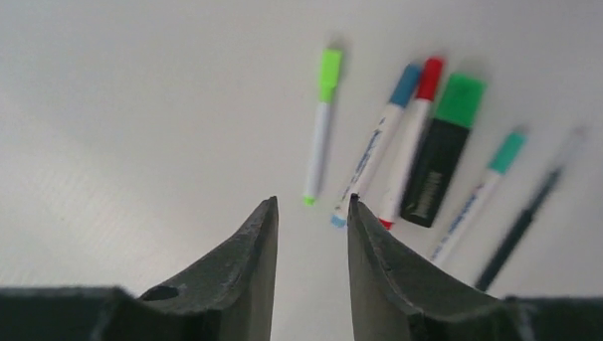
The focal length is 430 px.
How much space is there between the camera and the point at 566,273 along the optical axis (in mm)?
294

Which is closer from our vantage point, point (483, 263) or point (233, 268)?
point (233, 268)

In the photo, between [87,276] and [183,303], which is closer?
[183,303]

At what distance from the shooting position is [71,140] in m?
0.32

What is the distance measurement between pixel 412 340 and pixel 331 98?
0.848ft

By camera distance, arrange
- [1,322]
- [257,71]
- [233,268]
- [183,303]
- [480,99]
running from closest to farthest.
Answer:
[1,322]
[183,303]
[233,268]
[480,99]
[257,71]

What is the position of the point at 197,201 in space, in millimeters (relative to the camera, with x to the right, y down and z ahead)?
(-74, 22, 311)

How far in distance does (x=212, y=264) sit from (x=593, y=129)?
299 millimetres

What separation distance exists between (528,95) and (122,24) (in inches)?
11.42

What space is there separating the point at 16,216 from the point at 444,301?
34.5 cm

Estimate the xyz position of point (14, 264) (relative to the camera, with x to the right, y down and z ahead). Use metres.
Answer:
(-0.212, 0.070, 0.325)

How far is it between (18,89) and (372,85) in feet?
0.84

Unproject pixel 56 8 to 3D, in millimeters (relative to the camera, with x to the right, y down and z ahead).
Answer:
(-176, -117, 310)

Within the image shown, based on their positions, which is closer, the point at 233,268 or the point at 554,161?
the point at 233,268

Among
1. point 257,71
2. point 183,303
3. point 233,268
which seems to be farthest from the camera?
point 257,71

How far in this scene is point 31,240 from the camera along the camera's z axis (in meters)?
0.32

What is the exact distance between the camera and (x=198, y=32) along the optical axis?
0.30 m

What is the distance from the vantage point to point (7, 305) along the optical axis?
3.5cm

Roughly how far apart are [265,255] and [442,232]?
8.85 inches

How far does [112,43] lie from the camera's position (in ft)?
1.01

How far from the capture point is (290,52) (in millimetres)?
299

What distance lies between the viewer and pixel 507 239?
292mm

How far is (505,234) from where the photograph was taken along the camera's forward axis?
0.29 metres
